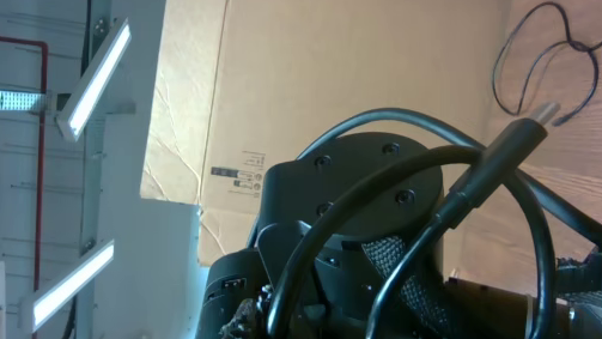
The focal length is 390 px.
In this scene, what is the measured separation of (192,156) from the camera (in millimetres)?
925

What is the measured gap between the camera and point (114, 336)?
12.221ft

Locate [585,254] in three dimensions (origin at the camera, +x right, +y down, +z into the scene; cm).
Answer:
(44.1, 13.2, 61.7)

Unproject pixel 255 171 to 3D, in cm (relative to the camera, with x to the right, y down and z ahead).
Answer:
(-11.1, 0.6, 93.6)

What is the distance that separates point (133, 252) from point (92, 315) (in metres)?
0.74

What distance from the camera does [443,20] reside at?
0.94 m

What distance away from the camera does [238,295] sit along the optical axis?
0.21 m

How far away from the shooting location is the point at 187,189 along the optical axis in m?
0.93

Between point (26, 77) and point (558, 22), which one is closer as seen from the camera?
point (558, 22)

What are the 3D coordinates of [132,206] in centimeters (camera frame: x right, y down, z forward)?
(-162.3, 35.6, 364.0)

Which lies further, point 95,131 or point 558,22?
point 95,131

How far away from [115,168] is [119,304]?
1.35 metres

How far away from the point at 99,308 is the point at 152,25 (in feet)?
9.06

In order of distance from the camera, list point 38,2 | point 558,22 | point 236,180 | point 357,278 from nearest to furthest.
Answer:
point 357,278 → point 558,22 → point 236,180 → point 38,2

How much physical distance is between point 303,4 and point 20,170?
3.50m

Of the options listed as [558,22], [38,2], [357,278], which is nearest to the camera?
[357,278]

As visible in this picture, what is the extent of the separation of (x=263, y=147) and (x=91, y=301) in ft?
11.52

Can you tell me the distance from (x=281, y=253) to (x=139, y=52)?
3855mm

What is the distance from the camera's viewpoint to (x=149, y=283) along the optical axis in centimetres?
371.0

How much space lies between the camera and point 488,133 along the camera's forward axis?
0.94 m

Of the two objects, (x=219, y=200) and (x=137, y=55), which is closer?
(x=219, y=200)

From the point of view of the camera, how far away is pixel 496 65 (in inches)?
37.39

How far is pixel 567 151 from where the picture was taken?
0.69 m
